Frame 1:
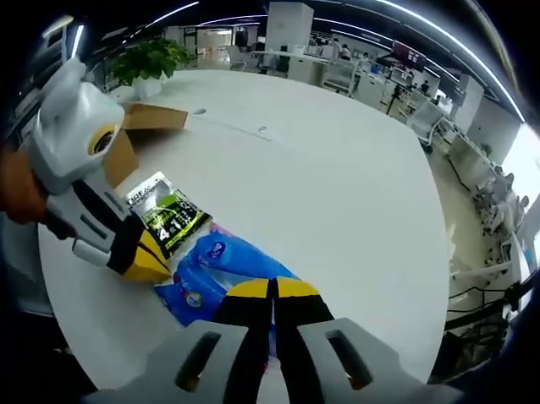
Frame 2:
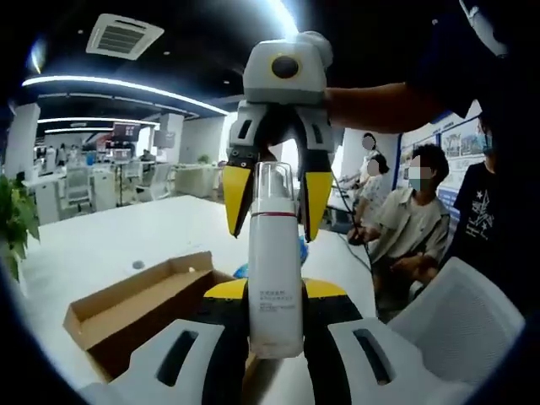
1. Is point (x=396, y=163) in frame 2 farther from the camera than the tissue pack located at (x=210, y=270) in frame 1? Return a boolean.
True
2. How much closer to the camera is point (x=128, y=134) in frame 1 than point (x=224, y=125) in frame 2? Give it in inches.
199.7 inches.
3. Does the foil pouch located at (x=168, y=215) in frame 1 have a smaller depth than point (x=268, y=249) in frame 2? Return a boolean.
False
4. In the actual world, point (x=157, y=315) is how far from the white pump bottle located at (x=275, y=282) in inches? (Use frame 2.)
About 9.3 inches.
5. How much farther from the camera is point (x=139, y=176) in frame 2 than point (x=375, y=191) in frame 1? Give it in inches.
138.5 inches.
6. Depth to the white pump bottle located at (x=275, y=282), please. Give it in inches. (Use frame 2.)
About 3.3 inches.
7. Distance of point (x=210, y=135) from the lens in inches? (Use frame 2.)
About 218.9 inches.
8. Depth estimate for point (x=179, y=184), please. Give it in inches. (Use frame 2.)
About 160.7 inches.
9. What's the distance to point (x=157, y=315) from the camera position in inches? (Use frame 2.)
About 7.0 inches.
